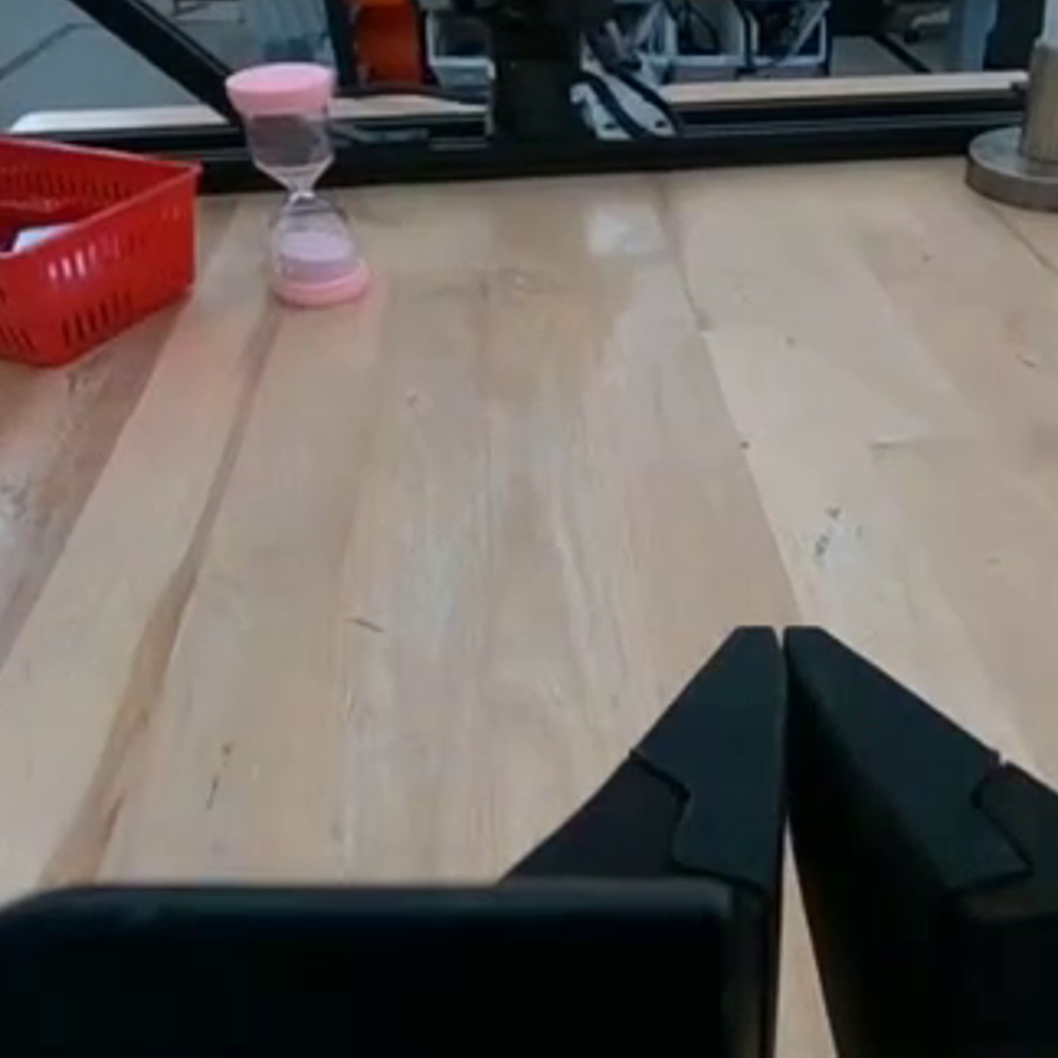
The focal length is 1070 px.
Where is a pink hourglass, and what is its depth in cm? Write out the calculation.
Location: (280, 90)
Endpoints: (277, 66), (320, 301)
Apparent size = √((320 - 277)² + (301 - 66)²) = 239 px
Actual size ≈ 10.2 cm
Depth = focal length · actual size / apparent size = 1070 · 10.2 / 239 = 45.7 cm
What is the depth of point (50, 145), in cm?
49.9
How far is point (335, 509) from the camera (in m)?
0.369
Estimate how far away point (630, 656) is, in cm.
31.1
